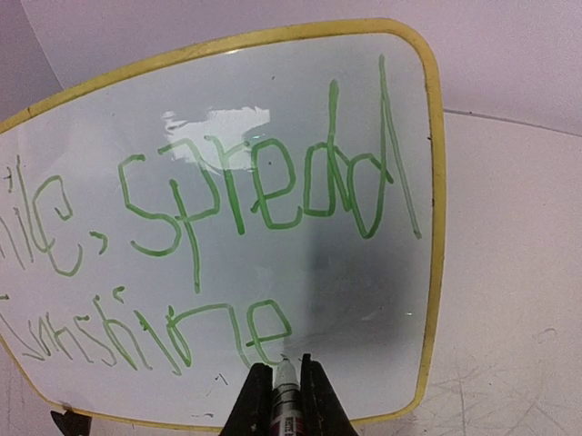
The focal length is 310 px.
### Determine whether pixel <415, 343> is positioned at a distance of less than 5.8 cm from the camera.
nope

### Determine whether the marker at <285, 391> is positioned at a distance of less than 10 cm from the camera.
yep

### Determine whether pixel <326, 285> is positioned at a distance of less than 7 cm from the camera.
nope

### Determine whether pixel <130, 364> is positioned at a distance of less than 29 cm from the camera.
yep

